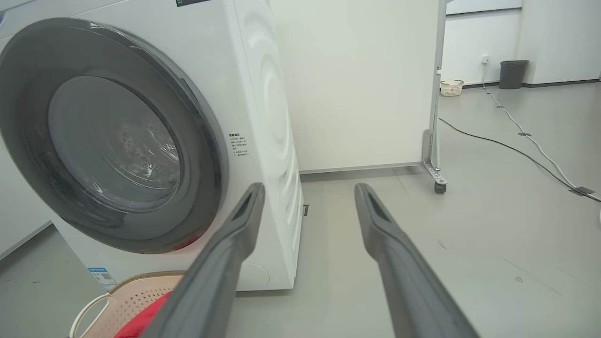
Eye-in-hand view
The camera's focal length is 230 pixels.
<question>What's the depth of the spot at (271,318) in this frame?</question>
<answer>About 56.6 cm.</answer>
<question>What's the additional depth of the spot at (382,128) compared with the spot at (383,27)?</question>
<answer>About 19.4 cm.</answer>
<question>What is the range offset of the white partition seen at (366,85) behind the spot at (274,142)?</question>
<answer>About 36.1 cm.</answer>
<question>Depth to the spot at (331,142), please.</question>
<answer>About 103.7 cm.</answer>
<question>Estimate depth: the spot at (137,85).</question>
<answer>About 36.4 cm.</answer>
